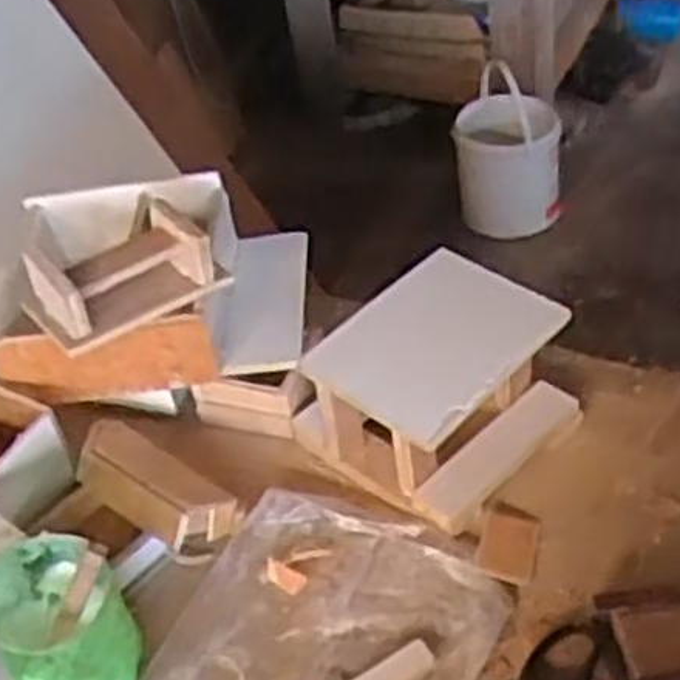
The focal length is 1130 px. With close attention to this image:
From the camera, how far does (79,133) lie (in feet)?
4.99

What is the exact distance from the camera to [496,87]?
2.85 m

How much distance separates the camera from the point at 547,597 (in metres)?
0.54

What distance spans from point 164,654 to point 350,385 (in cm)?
15.4

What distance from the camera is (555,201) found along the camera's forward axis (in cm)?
276.9

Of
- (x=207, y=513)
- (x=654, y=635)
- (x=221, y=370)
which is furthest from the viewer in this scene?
(x=221, y=370)

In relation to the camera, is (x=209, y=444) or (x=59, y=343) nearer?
(x=59, y=343)

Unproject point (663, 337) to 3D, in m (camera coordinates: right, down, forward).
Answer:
(0.637, -0.004, 2.174)

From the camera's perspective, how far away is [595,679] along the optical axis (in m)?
0.50

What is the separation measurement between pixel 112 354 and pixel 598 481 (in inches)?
10.63

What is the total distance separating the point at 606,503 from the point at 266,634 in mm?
190

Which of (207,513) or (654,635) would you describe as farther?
(207,513)

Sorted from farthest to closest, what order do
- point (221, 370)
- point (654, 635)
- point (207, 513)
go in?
point (221, 370) → point (207, 513) → point (654, 635)

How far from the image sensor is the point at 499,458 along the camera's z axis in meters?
0.61

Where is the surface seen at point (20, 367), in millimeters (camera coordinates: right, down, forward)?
(-170, 15, 621)

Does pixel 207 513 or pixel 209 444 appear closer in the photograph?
pixel 207 513

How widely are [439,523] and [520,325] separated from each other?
11.2 centimetres

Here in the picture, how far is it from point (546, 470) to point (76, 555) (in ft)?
0.81

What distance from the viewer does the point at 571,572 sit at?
0.56 meters

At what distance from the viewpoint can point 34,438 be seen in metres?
0.60

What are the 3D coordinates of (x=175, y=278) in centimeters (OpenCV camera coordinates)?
(-9.0, -3.3, 63.0)

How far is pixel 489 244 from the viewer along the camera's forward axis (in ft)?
9.21
